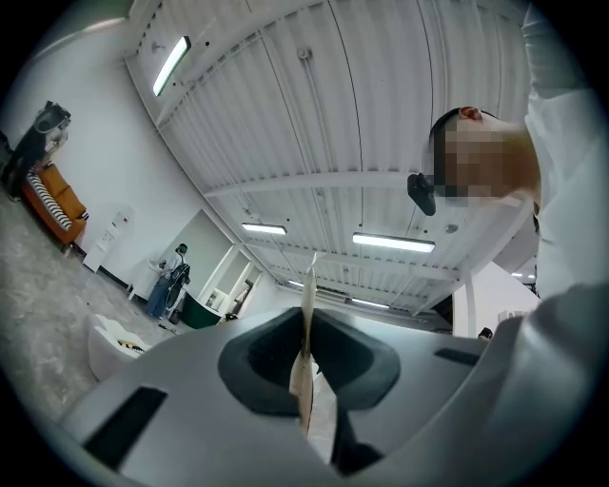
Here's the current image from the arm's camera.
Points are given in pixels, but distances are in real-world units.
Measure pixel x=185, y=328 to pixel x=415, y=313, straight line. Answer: ~624.1 cm
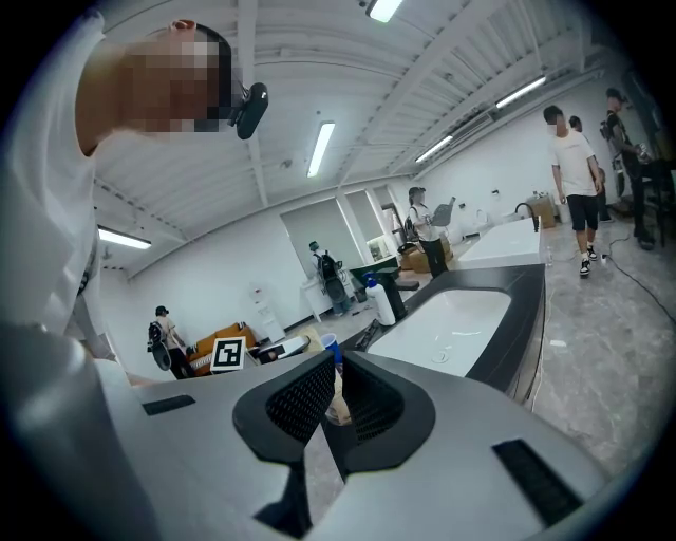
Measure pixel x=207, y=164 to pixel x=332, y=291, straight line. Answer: ~273.7 cm
